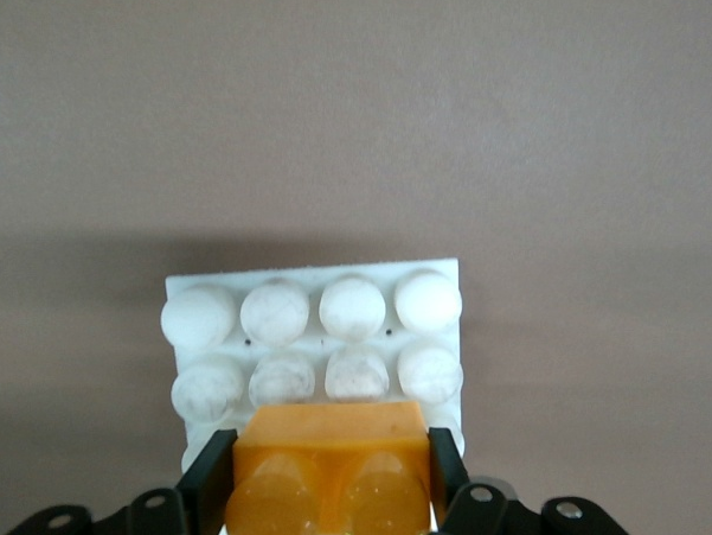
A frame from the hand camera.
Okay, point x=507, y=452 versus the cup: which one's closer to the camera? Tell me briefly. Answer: I don't see any cup in this image.
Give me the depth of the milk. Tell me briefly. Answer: I can't find the milk in this picture.
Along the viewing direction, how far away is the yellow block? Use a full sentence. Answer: The image puts the yellow block at a depth of 14.6 cm.
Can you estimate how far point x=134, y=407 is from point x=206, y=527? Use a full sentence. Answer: The real-world distance between point x=206, y=527 and point x=134, y=407 is approximately 10.7 cm.
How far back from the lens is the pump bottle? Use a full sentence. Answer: This image doesn't seem to have a pump bottle in it.
